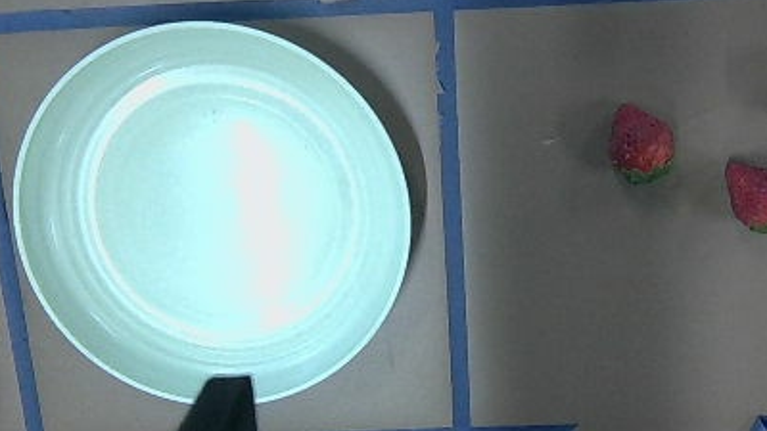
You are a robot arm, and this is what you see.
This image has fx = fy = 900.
(1) how far till the fingertips are even with the plate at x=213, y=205
A: 0.190 meters B: 0.725 meters C: 0.464 meters D: 0.297 meters
Solution: D
(2) How far does the strawberries sit from the gripper fingertips?
A: 0.311 meters B: 0.686 meters C: 0.209 meters D: 0.462 meters
Solution: A
(3) Does the plate lie left or right of the jaws?
A: right B: left
Solution: B
